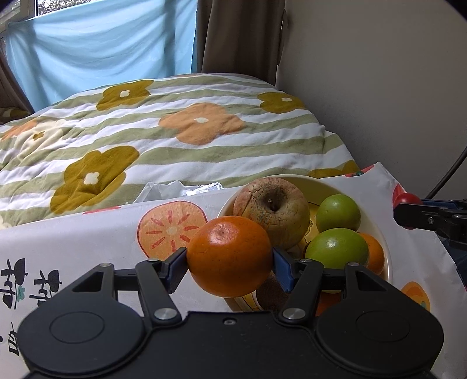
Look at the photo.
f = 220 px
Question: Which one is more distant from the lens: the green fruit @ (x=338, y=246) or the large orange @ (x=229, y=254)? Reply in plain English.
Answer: It would be the green fruit.

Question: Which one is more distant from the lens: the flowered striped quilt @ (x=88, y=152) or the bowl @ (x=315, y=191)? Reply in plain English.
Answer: It would be the flowered striped quilt.

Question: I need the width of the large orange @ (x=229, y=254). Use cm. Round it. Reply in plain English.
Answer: I'd put it at 5 cm.

